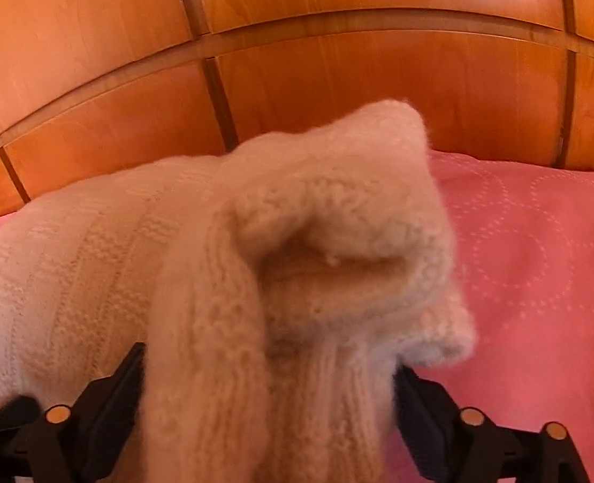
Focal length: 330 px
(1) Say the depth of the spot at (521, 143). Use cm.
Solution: approximately 32.7 cm
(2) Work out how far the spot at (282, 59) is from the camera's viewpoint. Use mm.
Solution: approximately 302 mm
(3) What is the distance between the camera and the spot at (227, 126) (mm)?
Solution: approximately 355 mm
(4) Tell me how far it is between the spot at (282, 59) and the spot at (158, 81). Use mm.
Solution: approximately 142 mm
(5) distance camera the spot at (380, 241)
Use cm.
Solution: approximately 8.0 cm
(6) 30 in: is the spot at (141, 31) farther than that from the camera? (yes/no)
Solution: no
